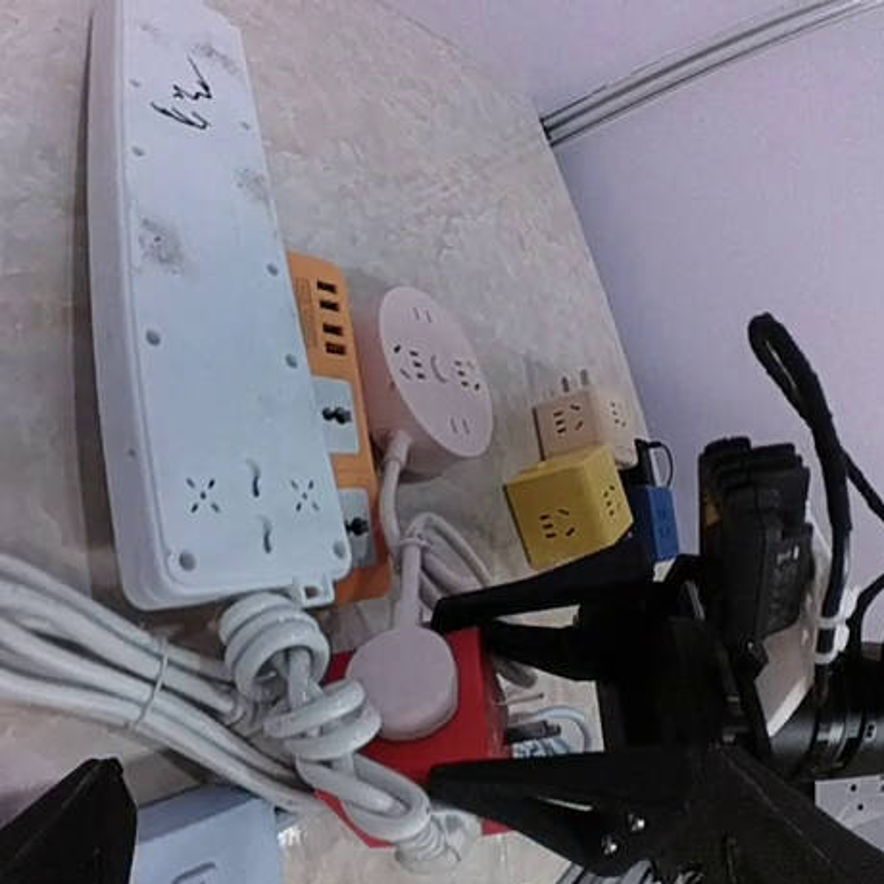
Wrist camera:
which object is farther from the fingertips, the red cube socket near [460, 752] or the round pink socket near [423, 371]? just the name please.
=> The round pink socket.
would the round pinkish-white plug travel farther from the camera or closer to it on its way to the round pink socket near [423, 371]?
=> Farther.
In the camera image, is the round pink socket near [423, 371] up or down from the round pinkish-white plug?
=> Up.
